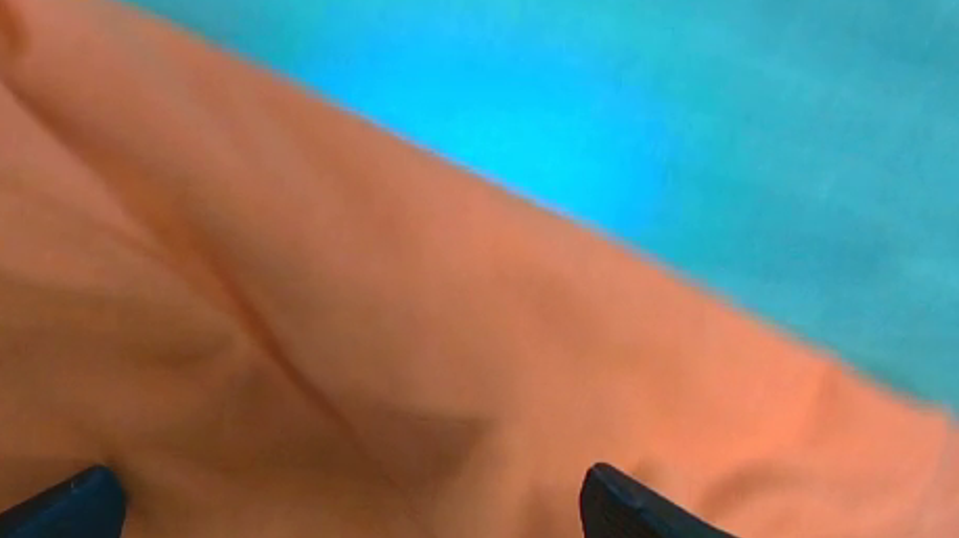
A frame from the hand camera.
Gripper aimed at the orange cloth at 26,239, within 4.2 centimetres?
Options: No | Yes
No
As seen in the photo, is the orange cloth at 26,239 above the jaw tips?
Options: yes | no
yes
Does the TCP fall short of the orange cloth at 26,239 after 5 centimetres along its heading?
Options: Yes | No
No
